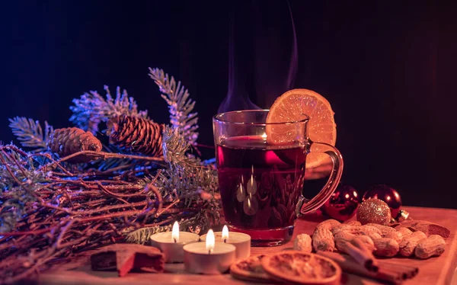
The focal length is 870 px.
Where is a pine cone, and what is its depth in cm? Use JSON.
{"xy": [136, 135], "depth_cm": 81.2}
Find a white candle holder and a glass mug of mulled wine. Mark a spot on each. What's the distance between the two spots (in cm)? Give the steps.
White candle holder: pixel (209, 257), depth ≈ 63.8 cm
Glass mug of mulled wine: pixel (266, 174), depth ≈ 70.6 cm
Offset in the image plane ≈ 7.4 cm
Depth offset = 70.6 - 63.8 = 6.8 cm
Straight-line distance = sqrt(offset in the image plane^2 + depth offset^2) = sqrt(7.4^2 + 6.8^2) = 10.0 cm
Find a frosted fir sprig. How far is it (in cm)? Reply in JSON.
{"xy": [103, 108], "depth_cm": 84.7}
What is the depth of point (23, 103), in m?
0.946
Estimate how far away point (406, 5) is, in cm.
82.4
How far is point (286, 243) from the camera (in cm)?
72.9
